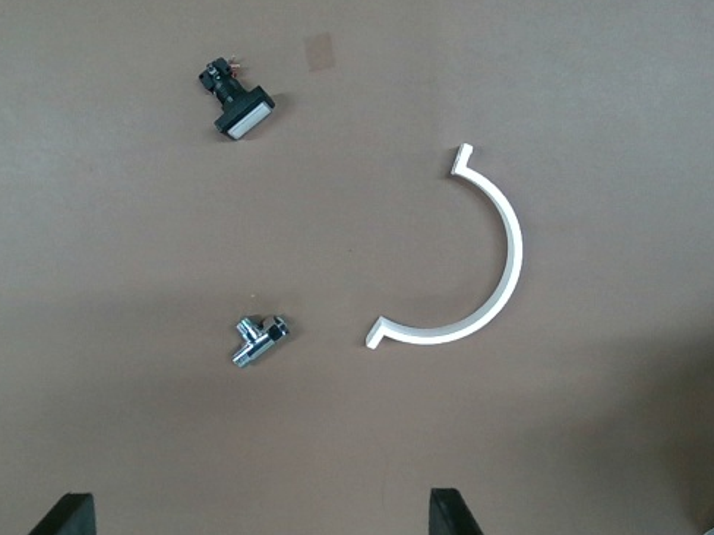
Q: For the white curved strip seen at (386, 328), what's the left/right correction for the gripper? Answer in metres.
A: 0.085 m to the right
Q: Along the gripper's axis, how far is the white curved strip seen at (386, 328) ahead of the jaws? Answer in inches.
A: Approximately 13.3 in
